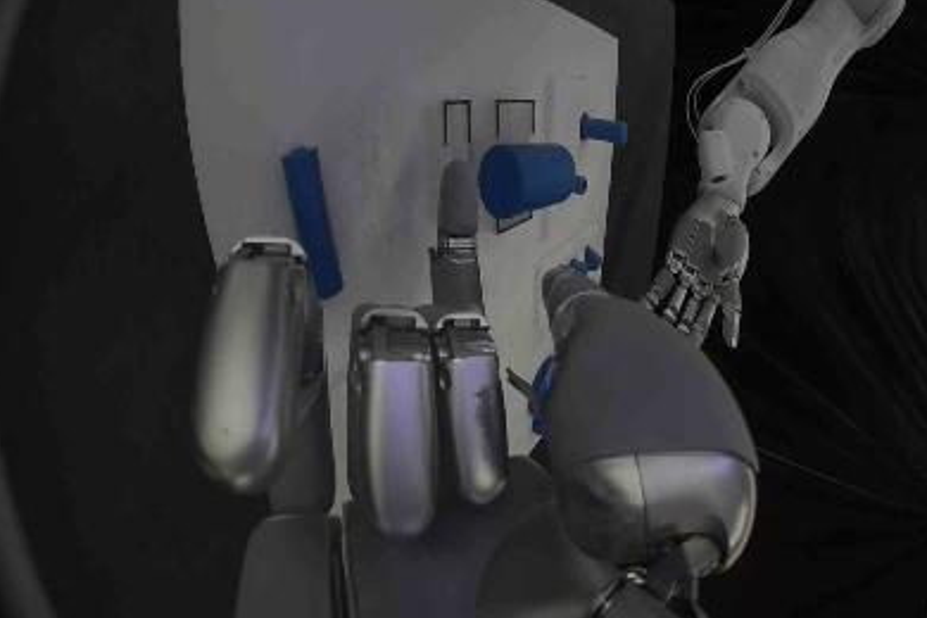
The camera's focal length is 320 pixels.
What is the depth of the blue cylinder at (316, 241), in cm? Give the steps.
Real size ~ 5.2 cm
Edges: (298, 148), (327, 297)
Size in pixels = sqrt((327 - 298)**2 + (297 - 148)**2) = 152 px
Distance = focal length * real size / size in pixels = 320 * 5.2 / 152 = 10.9 cm
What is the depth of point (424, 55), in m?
0.143
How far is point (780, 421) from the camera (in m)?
0.644
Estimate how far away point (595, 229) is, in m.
0.346
